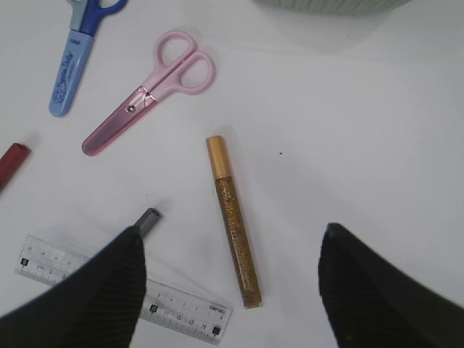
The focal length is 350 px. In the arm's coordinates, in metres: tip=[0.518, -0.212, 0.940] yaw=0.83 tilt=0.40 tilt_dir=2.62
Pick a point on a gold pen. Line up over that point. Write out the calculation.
Gold pen: at (233, 217)
Spot straight below the gripper: (244, 186)
Gap right in the image: about -0.008 m
Gap up in the image: about -0.021 m
Image right, in the arm's axes = (cos(yaw), sin(yaw)) = (cos(0.83), sin(0.83)) = (0.675, 0.738)
Image up, in the arm's axes = (-sin(yaw), cos(yaw)) = (-0.738, 0.675)
Move = gap right * image right + gap up * image up = -0.008 * (0.675, 0.738) + (-0.021) * (-0.738, 0.675) = (0.010, -0.020) m
New position = tip + move = (0.518, -0.212) + (0.010, -0.020) = (0.528, -0.232) m
Length of the move = sqrt(0.010^2 + (-0.020)^2) = 0.022 m
Lined up before moving (within 0.02 m)? 0.022 >= 0.02, so no
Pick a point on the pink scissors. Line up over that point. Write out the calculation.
Pink scissors: at (163, 83)
Spot straight below the gripper: (244, 186)
Gap right in the image: about -0.063 m
Gap up in the image: about 0.081 m
Image right, in the arm's axes = (cos(yaw), sin(yaw)) = (cos(0.83), sin(0.83)) = (0.675, 0.738)
Image up, in the arm's axes = (-sin(yaw), cos(yaw)) = (-0.738, 0.675)
Move = gap right * image right + gap up * image up = -0.063 * (0.675, 0.738) + 0.081 * (-0.738, 0.675) = (-0.102, 0.008) m
New position = tip + move = (0.518, -0.212) + (-0.102, 0.008) = (0.416, -0.204) m
Length of the move = sqrt((-0.102)^2 + 0.008^2) = 0.102 m
Lined up before moving (within 0.02 m)? 0.102 >= 0.02, so no
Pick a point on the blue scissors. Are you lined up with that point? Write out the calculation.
Blue scissors: at (89, 14)
Spot straight below the gripper: (244, 186)
Gap right in the image: about -0.121 m
Gap up in the image: about 0.135 m
Image right, in the arm's axes = (cos(yaw), sin(yaw)) = (cos(0.83), sin(0.83)) = (0.675, 0.738)
Image up, in the arm's axes = (-sin(yaw), cos(yaw)) = (-0.738, 0.675)
Move = gap right * image right + gap up * image up = -0.121 * (0.675, 0.738) + 0.135 * (-0.738, 0.675) = (-0.181, 0.002) m
New position = tip + move = (0.518, -0.212) + (-0.181, 0.002) = (0.337, -0.210) m
Length of the move = sqrt((-0.181)^2 + 0.002^2) = 0.181 m
Lined up (within 0.02 m)? 0.181 >= 0.02, so no
